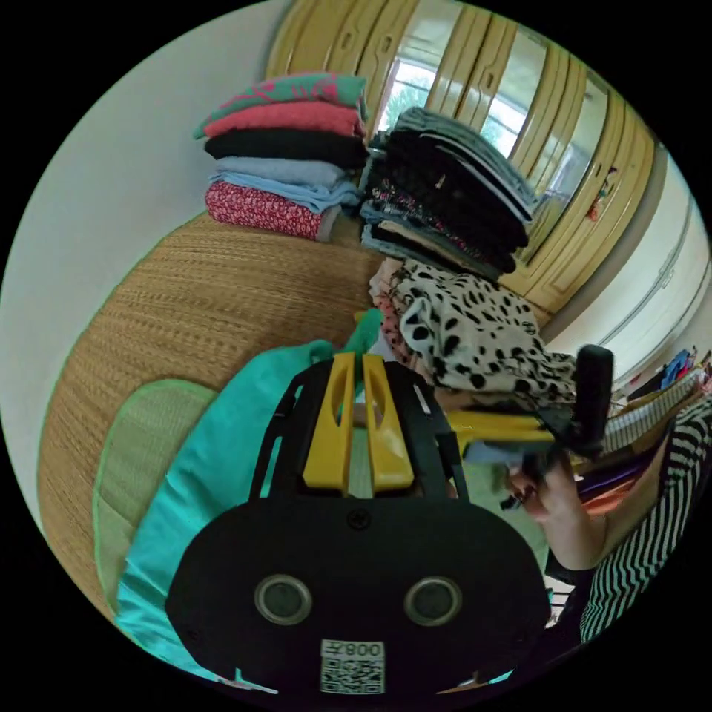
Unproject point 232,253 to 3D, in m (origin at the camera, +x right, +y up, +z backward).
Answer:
(-0.284, 0.247, -0.382)

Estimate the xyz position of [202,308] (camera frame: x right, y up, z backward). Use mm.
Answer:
(-272, 95, -296)

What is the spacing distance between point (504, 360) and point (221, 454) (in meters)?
0.36

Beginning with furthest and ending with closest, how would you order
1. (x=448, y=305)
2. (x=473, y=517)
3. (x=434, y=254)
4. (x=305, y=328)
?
(x=434, y=254), (x=305, y=328), (x=448, y=305), (x=473, y=517)

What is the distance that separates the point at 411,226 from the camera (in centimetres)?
42.3

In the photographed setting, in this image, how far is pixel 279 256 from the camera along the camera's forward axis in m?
0.40

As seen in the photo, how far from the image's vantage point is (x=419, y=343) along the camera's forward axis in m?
0.23

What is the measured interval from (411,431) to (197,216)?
82.8 centimetres

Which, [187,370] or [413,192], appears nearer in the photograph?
[187,370]

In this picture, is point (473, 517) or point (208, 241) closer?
point (473, 517)

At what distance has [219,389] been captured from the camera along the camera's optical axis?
241 millimetres

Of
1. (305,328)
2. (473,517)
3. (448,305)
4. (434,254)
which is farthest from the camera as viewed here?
(434,254)

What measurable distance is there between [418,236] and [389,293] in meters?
0.26

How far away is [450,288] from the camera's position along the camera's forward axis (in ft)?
0.87

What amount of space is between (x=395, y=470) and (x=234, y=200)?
0.62 meters

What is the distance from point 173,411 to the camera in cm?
20.5

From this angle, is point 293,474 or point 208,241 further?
point 208,241

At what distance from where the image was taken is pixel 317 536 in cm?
4.2

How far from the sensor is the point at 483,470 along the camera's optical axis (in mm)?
252

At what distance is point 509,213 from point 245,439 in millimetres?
682

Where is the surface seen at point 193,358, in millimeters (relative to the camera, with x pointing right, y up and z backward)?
(-244, 6, -251)

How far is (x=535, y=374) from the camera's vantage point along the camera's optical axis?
0.22 metres

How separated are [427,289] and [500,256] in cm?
37.9
